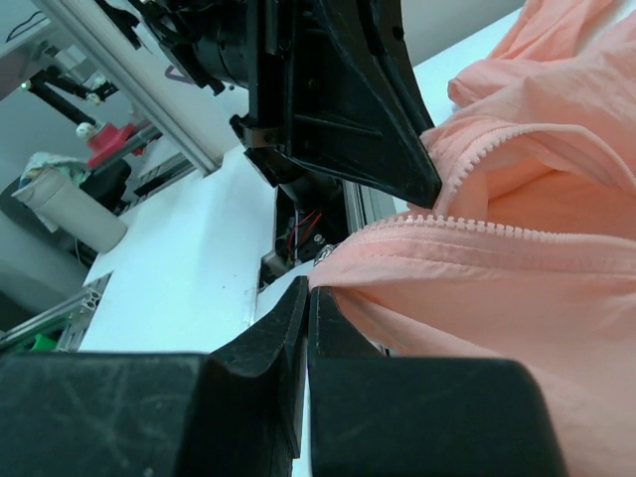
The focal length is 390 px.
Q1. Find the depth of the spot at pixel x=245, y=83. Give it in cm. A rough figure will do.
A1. About 23 centimetres from the camera.

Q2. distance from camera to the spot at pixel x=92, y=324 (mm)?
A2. 647 millimetres from the camera.

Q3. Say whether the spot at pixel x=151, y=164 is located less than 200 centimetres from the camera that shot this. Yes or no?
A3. Yes

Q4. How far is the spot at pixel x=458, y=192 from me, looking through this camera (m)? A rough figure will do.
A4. Around 0.16 metres.

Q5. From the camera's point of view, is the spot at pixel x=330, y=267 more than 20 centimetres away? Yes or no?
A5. No

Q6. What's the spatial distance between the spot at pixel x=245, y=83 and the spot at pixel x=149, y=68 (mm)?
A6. Close to 561 millimetres.

